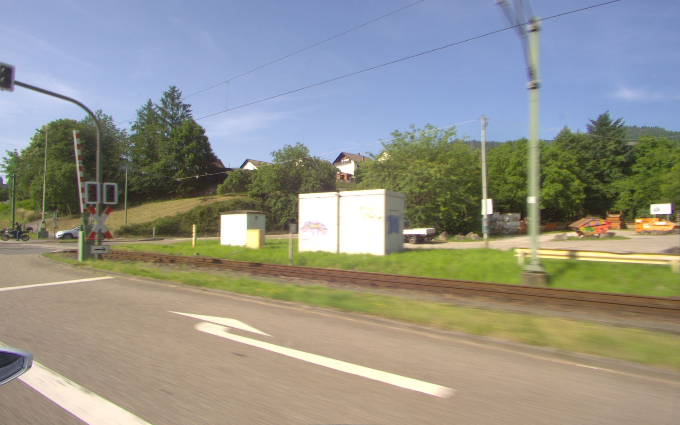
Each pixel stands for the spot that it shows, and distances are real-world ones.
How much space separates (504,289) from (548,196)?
5062 cm

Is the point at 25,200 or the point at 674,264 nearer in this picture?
the point at 674,264

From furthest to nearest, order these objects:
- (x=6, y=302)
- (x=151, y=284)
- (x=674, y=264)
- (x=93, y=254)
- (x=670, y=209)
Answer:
(x=670, y=209), (x=93, y=254), (x=674, y=264), (x=151, y=284), (x=6, y=302)

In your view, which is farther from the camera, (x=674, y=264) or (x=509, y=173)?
(x=509, y=173)

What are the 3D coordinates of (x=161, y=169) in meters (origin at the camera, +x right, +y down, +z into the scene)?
(-32.03, -8.45, 62.23)

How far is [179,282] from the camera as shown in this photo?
8332 millimetres

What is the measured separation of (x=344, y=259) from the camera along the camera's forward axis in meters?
15.2

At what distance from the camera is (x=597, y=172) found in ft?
193

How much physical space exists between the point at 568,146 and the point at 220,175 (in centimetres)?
6560

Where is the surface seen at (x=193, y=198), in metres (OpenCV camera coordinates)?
(-25.50, -3.49, 60.19)

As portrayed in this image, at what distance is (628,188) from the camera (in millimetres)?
58086

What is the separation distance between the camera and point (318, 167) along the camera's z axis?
67883 mm

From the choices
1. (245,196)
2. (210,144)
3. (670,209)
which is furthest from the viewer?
(210,144)

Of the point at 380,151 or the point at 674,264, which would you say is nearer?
the point at 674,264

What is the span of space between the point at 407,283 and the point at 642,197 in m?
66.7

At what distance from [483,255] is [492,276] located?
3818 mm

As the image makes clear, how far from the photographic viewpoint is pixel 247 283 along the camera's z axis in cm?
790

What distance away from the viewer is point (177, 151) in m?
62.2

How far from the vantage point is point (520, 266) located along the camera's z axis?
11.8 meters

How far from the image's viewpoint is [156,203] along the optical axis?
5827cm

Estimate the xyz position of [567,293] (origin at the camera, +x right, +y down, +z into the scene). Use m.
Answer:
(5.22, 1.65, 7.98)

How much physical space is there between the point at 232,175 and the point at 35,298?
5515 cm

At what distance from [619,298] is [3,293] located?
13.2 metres
